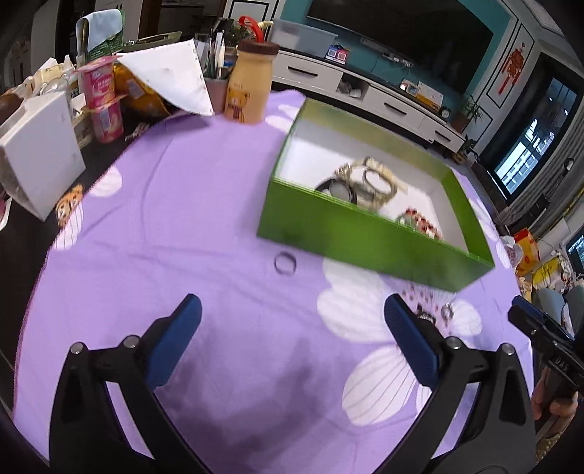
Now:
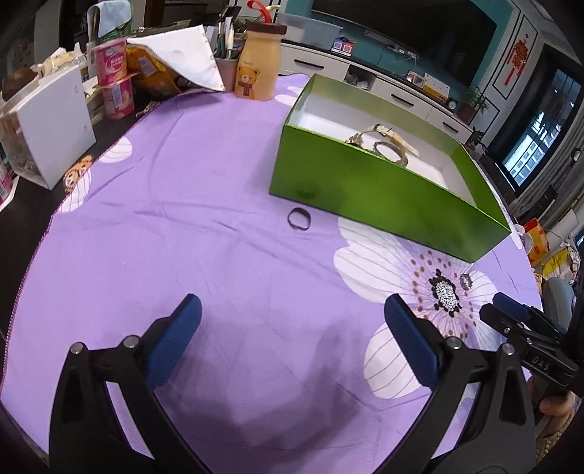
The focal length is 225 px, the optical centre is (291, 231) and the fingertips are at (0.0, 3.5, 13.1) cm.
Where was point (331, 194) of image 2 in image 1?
[317, 237]
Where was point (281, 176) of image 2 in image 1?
[268, 221]
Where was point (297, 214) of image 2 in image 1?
[283, 258]
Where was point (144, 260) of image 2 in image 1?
[141, 304]
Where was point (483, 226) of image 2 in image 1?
[469, 260]
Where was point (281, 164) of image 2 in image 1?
[268, 212]
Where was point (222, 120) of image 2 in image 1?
[212, 149]
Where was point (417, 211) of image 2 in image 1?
[402, 249]
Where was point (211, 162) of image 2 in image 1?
[200, 200]
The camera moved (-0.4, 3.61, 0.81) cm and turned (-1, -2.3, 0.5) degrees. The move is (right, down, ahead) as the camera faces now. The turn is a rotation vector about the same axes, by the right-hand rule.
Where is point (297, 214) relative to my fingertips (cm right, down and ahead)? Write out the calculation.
In image 1: (283, 258)
Lens distortion: small
Corrected for the turn = (283, 258) rotated by (1, 2.3, -0.5) degrees = (292, 254)
Parallax in y = 254 - 214 = 40 px
Pixels from centre = 254 - 231 = 23 px
Depth = (focal length * move down - pixels from centre * move ahead) / parallax = (225 * 3.61 - 23 * 0.81) / 40 = (812.25 - 18.63) / 40 = 793.62 / 40 = 19.8 cm
Right of the camera = (x - centre x) * depth / focal length = (297 - 291) * 19.8 / 225 = 0.5 cm
Down from the camera = (y - centre y) * depth / focal length = (214 - 231) * 19.8 / 225 = -1.5 cm
Offset = (right, down, depth) - fingertips = (0.5, -1.5, 19.8) - (0.0, 3.5, 13.1) = (0.5, -5.0, 6.7) cm
Between the fingers? no
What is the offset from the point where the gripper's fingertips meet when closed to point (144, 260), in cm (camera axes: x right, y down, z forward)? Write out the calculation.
In image 1: (141, 304)
Lens distortion: too large to triangulate
Estimated depth: about 13.9 cm
Right of the camera: about -10.9 cm
Down from the camera: about 2.1 cm
Offset = (right, down, depth) - fingertips = (-10.9, 2.1, 13.9) - (0.0, 3.5, 13.1) = (-10.9, -1.4, 0.8) cm
Between the fingers? no
